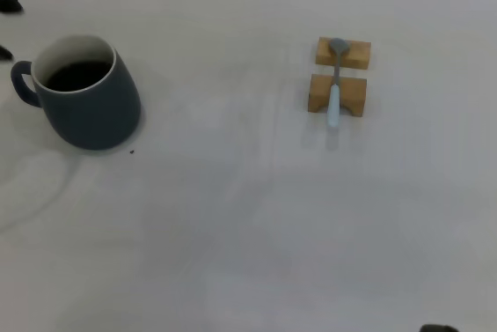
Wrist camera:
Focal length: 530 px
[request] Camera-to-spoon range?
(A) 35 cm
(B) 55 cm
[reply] (B) 55 cm
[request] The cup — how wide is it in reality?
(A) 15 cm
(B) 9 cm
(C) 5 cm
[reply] (B) 9 cm
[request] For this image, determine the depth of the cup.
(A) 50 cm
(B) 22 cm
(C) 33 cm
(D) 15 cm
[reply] (A) 50 cm
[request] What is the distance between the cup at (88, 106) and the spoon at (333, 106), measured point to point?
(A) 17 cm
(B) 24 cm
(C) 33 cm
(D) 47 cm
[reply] (B) 24 cm
